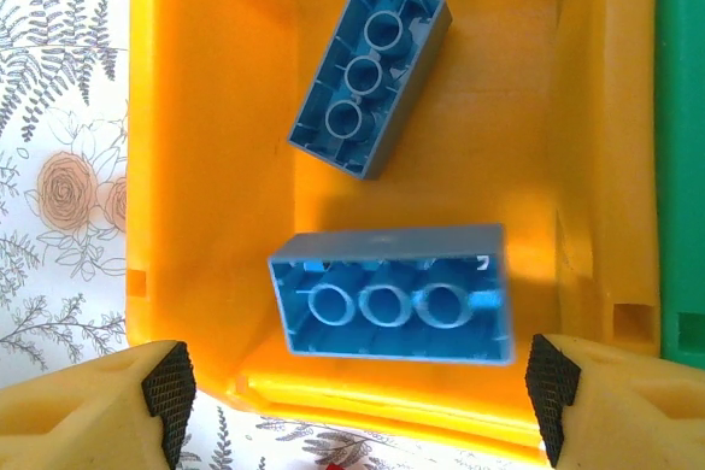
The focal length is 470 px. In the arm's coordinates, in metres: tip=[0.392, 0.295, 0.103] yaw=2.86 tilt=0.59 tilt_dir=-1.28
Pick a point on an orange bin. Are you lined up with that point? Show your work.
Orange bin: at (148, 133)
Spot straight below the gripper: (415, 307)
Offset right in the image ≈ -0.058 m
Offset up in the image ≈ 0.051 m
Image right, in the arm's axes = (cos(yaw), sin(yaw)) = (cos(2.86), sin(2.86)) = (-0.961, 0.278)
Image up, in the arm's axes = (-sin(yaw), cos(yaw)) = (-0.278, -0.961)
Move = offset right × image right + offset up × image up = -0.058 × (-0.961, 0.278) + 0.051 × (-0.278, -0.961) = (0.042, -0.065) m
Goal = tip + move = (0.392, 0.295) + (0.042, -0.065) = (0.434, 0.230) m
Distance to move = √(0.042² + (-0.065)²) = 0.077 m
Lined up (within 0.02 m)? 0.077 ≥ 0.02, so no
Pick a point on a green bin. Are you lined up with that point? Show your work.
Green bin: at (695, 133)
Spot straight below the gripper: (415, 307)
Offset right in the image ≈ 0.060 m
Offset up in the image ≈ 0.042 m
Image right, in the arm's axes = (cos(yaw), sin(yaw)) = (cos(2.86), sin(2.86)) = (-0.961, 0.278)
Image up, in the arm's axes = (-sin(yaw), cos(yaw)) = (-0.278, -0.961)
Move = offset right × image right + offset up × image up = 0.060 × (-0.961, 0.278) + 0.042 × (-0.278, -0.961) = (-0.069, -0.024) m
Goal = tip + move = (0.392, 0.295) + (-0.069, -0.024) = (0.323, 0.271) m
Distance to move = √((-0.069)² + (-0.024)²) = 0.073 m
Lined up (within 0.02 m)? 0.073 ≥ 0.02, so no
